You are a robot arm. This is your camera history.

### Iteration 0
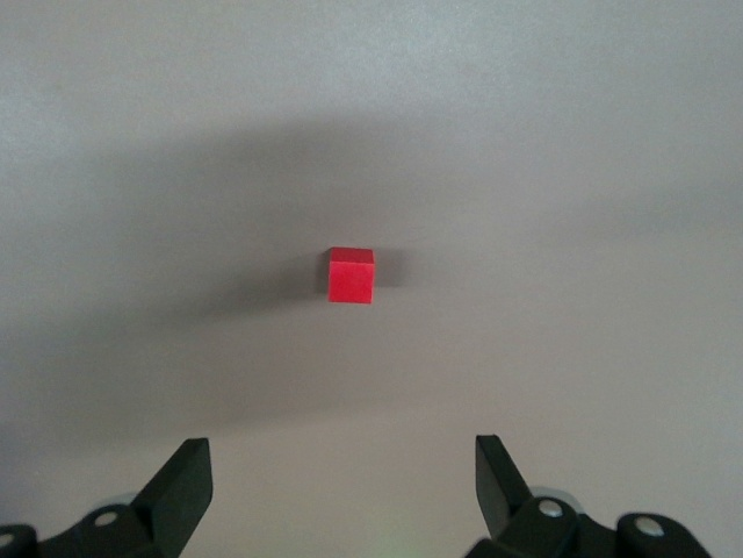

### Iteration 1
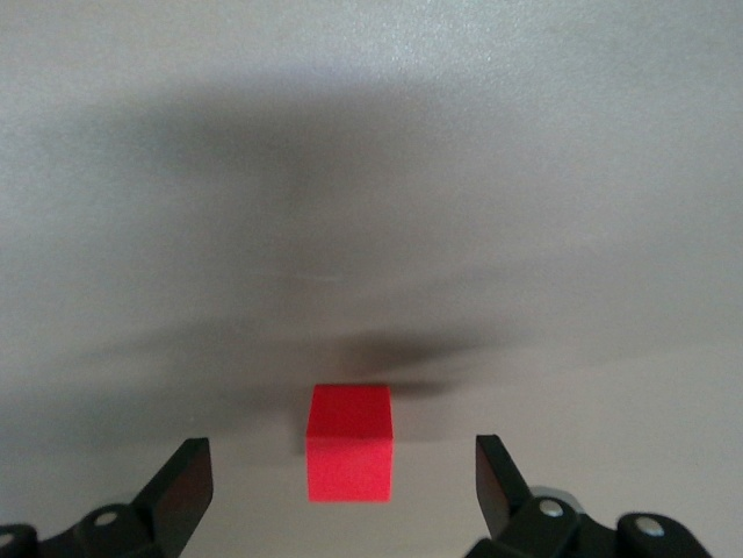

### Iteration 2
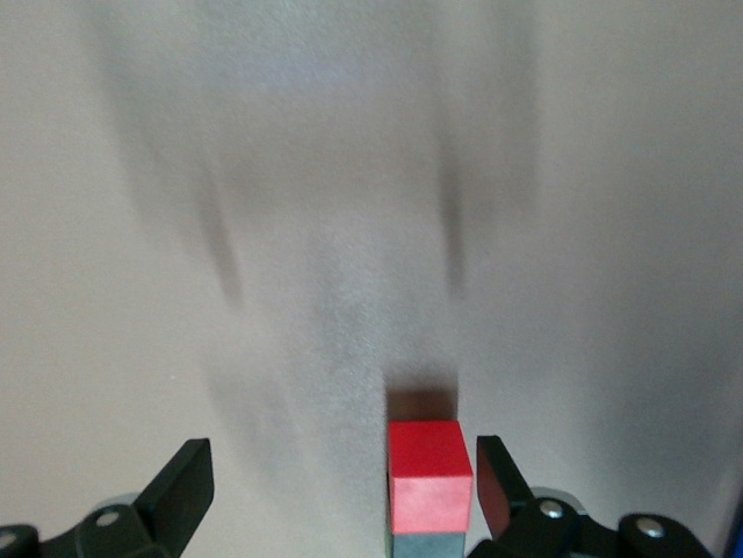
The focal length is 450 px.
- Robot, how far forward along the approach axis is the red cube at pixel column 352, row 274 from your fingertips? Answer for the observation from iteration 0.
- 19.3 centimetres more.
